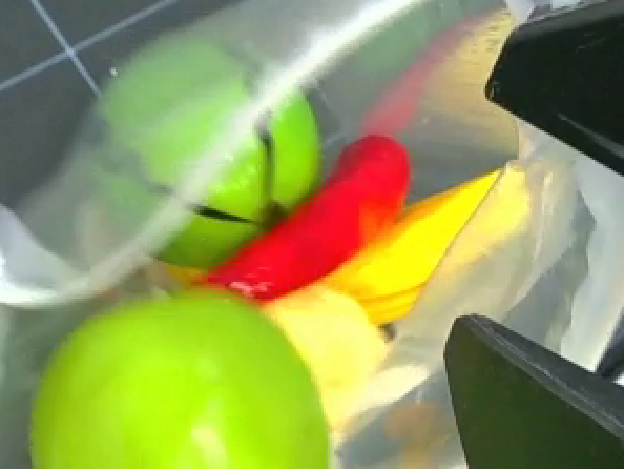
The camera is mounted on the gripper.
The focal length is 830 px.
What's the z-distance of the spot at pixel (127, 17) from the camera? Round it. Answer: 42 cm
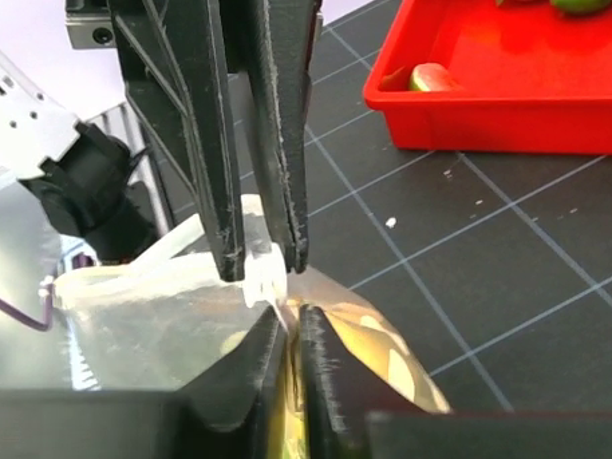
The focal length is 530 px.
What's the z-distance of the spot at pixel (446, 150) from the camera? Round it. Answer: 53 cm
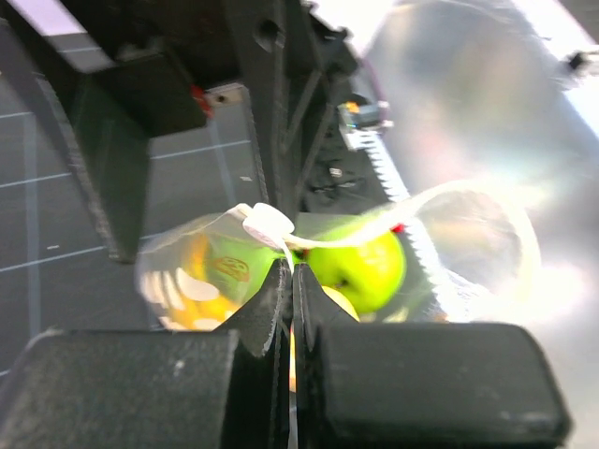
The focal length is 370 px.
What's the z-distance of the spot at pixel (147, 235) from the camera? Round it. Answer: 41 cm
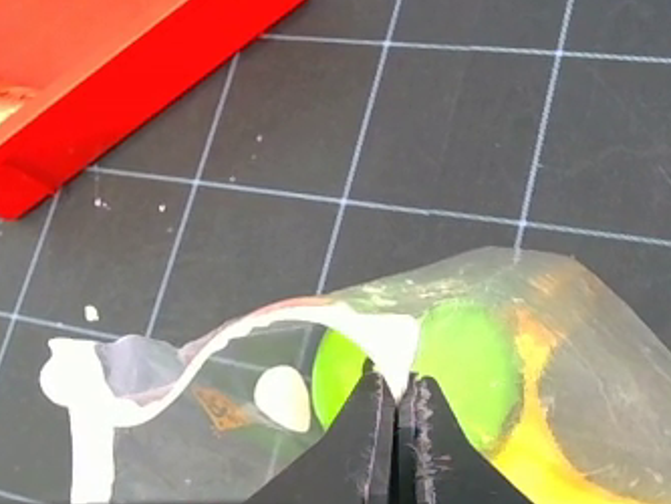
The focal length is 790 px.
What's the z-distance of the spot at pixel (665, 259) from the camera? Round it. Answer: 40 cm
